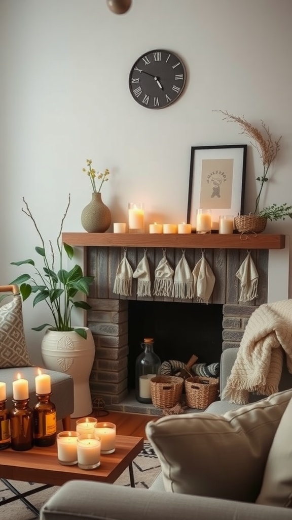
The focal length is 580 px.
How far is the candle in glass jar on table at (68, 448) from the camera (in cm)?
190.8
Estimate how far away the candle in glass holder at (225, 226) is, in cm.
338.1
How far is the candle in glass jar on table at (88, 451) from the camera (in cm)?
186.0
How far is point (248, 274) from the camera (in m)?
3.44
